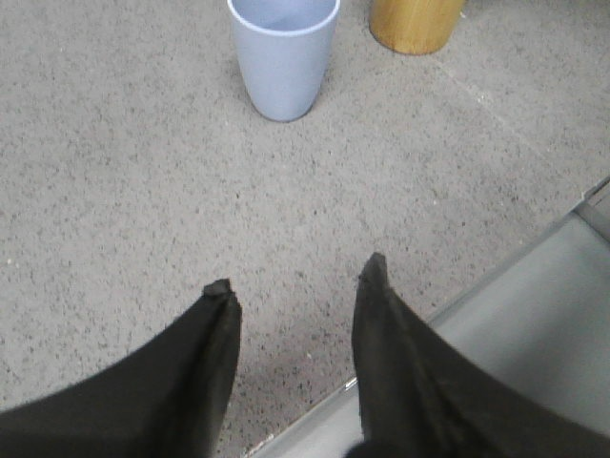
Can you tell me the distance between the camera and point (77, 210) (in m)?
0.353

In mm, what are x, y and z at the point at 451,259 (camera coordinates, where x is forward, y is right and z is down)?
(348, 108, 38)

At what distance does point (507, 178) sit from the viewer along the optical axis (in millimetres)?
386

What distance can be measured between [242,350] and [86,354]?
9.9 centimetres

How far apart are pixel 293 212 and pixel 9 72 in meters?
0.286

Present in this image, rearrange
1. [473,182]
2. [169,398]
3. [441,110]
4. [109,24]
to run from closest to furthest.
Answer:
[169,398]
[473,182]
[441,110]
[109,24]

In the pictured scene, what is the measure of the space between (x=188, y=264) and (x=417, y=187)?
0.189 meters

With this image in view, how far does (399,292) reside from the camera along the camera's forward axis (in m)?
0.333

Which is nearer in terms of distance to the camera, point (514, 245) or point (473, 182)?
point (514, 245)

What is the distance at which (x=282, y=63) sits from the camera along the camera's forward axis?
328mm

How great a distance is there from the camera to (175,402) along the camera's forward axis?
0.233ft

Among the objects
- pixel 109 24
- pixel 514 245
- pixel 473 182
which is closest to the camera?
pixel 514 245

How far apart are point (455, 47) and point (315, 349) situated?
0.324 m

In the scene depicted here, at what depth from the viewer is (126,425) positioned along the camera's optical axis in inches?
2.39

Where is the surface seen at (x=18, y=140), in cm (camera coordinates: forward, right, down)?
(38.1, -23.2, -5.4)

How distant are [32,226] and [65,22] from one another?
221mm

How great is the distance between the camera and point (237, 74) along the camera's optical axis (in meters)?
0.429

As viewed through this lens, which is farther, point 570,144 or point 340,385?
point 570,144

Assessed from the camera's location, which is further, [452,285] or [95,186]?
[95,186]

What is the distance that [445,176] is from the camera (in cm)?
38.4

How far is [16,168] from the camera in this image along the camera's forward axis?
369 mm

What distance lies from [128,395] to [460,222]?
33.0 centimetres

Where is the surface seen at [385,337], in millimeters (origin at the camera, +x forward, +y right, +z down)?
(101, 17, 28)
